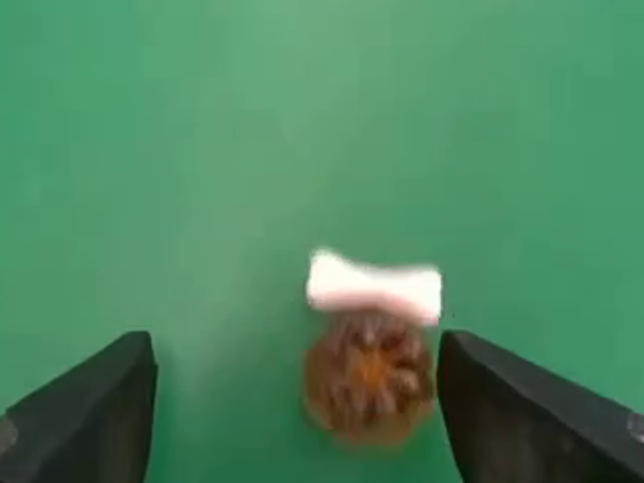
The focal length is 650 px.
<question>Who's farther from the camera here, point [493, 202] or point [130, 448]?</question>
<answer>point [493, 202]</answer>
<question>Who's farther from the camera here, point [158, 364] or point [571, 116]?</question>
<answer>point [571, 116]</answer>
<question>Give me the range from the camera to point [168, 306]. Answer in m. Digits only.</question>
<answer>0.113</answer>
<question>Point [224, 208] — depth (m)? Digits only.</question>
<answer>0.122</answer>
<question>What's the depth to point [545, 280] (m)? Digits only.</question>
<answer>0.129</answer>
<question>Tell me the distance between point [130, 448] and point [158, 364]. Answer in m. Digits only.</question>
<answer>0.024</answer>
